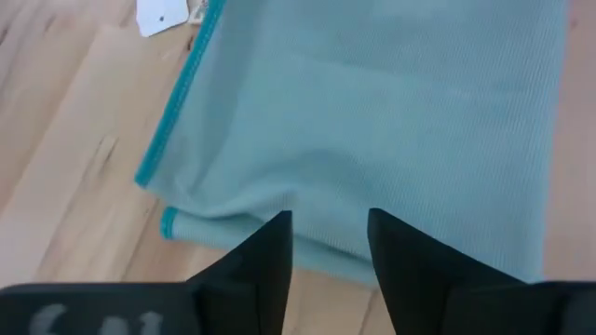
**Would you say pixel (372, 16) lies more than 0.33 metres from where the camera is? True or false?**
False.

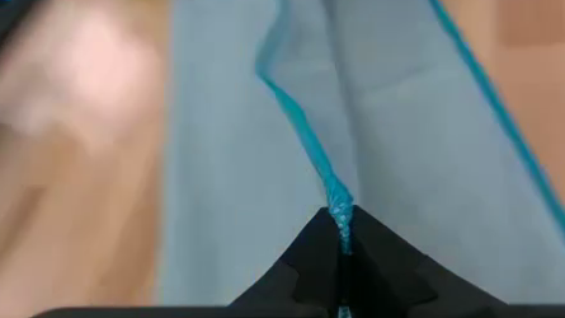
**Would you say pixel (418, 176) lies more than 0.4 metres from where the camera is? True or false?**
False.

